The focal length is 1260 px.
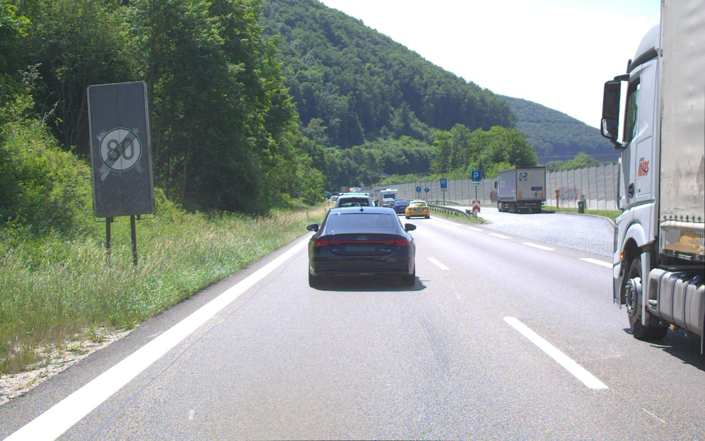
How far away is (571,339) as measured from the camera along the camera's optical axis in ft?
45.6

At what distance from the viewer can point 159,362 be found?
463 inches

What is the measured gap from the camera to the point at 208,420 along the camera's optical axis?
8.72 m

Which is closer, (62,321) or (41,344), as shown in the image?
(41,344)

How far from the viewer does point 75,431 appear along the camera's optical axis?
8.25m

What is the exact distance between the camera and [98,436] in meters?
8.07

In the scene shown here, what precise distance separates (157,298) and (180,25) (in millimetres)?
49087

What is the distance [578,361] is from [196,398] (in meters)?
4.13

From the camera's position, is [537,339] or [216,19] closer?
[537,339]

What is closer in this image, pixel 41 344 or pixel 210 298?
pixel 41 344

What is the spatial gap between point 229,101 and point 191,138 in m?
2.96

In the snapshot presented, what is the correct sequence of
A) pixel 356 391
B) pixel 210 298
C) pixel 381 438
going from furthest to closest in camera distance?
pixel 210 298 → pixel 356 391 → pixel 381 438

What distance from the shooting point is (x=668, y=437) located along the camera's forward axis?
8325 millimetres

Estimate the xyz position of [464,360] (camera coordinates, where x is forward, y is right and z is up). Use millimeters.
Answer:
(12016, 1095, -1367)

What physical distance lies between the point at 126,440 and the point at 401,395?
261 centimetres

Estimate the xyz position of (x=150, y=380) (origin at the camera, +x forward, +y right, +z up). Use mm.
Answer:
(10532, -1671, -1367)

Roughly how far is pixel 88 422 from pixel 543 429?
3098 mm

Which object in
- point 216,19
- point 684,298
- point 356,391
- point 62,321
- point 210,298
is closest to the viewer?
point 356,391

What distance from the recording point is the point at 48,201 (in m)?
28.4

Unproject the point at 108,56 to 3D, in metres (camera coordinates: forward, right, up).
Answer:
(67.85, -13.05, 8.56)

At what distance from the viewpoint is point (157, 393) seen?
9854mm

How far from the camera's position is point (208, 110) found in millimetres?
65640

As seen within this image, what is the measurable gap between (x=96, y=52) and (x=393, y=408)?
6000cm
